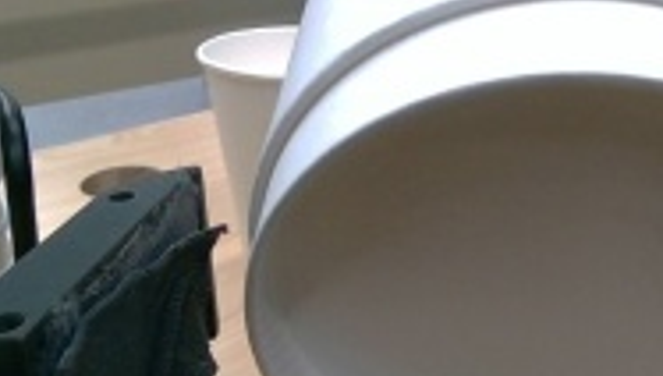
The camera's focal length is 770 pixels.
The camera depth at pixel (5, 125) is 22 cm.
Pixel (249, 5) lies at roughly 190 cm from the camera.
distance from pixel (384, 299) to pixel (90, 69) is roughly 175 cm
In this image, the depth of pixel (384, 299) is roughly 7 cm.
